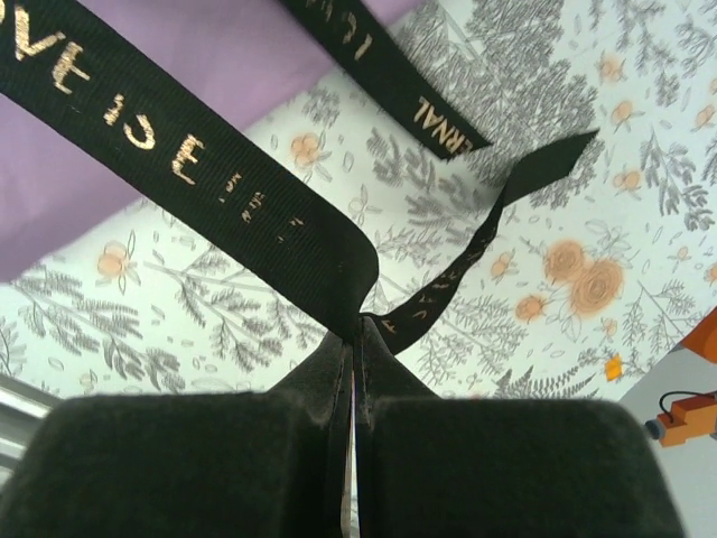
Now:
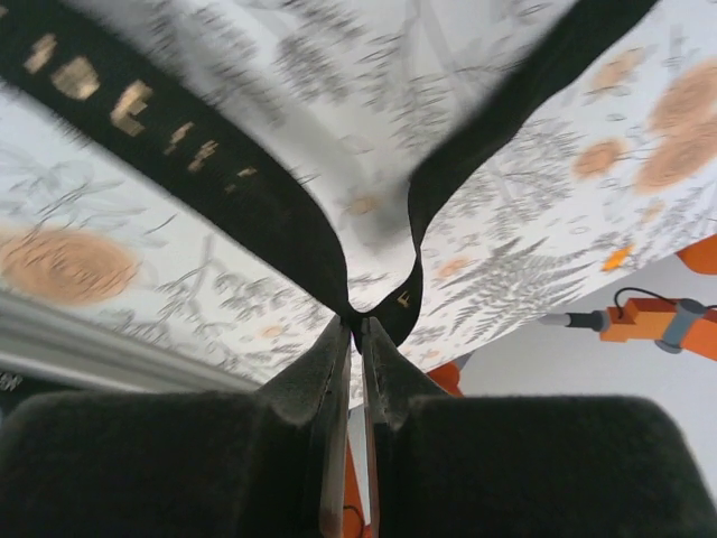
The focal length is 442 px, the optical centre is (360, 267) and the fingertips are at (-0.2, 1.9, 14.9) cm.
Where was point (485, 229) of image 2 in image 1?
[480, 369]
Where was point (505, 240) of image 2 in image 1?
[501, 373]
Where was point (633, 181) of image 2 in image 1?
[570, 312]
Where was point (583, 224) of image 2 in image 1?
[555, 349]
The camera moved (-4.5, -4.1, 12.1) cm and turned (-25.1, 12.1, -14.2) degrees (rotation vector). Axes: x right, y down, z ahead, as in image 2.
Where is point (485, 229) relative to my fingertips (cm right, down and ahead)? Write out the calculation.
Same point in image 1: (480, 369)
Lens distortion: small
Corrected for the turn = (480, 369) rotated by (25.1, -12.1, 14.2) degrees = (379, 187)
Parallax in x = 379 - 485 = -106 px
Pixels from centre = 379 - 360 = 19 px
Depth = (focal length * move right - pixels from centre * move ahead) / parallax = (442 * (-4.5) - 19 * 12.1) / (-106) = (-1989 - 229.9) / (-106) = -2218.9 / (-106) = 20.9 cm
Right of the camera = (x - centre x) * depth / focal length = (485 - 360) * 20.9 / 442 = 5.9 cm
Down from the camera = (y - centre y) * depth / focal length = (229 - 267) * 20.9 / 442 = -1.8 cm
Offset = (right, down, depth) - fingertips = (5.9, -1.8, 20.9) - (-0.2, 1.9, 14.9) = (6.1, -3.7, 6.0) cm
Would the fingertips close on that exact spot? no
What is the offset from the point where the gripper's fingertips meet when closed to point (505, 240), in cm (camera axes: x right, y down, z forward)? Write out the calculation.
Same point in image 1: (501, 373)
Lens distortion: small
Corrected for the turn = (501, 373) rotated by (25.1, -12.1, 14.2) degrees = (396, 196)
Parallax in x = 396 - 505 = -109 px
Pixels from centre = 396 - 360 = 36 px
Depth = (focal length * move right - pixels from centre * move ahead) / parallax = (442 * (-4.5) - 36 * 12.1) / (-109) = (-1989 - 435.6) / (-109) = -2424.6 / (-109) = 22.2 cm
Right of the camera = (x - centre x) * depth / focal length = (505 - 360) * 22.2 / 442 = 7.3 cm
Down from the camera = (y - centre y) * depth / focal length = (240 - 267) * 22.2 / 442 = -1.4 cm
Offset = (right, down, depth) - fingertips = (7.3, -1.4, 22.2) - (-0.2, 1.9, 14.9) = (7.5, -3.3, 7.3) cm
Would the fingertips close on that exact spot? no
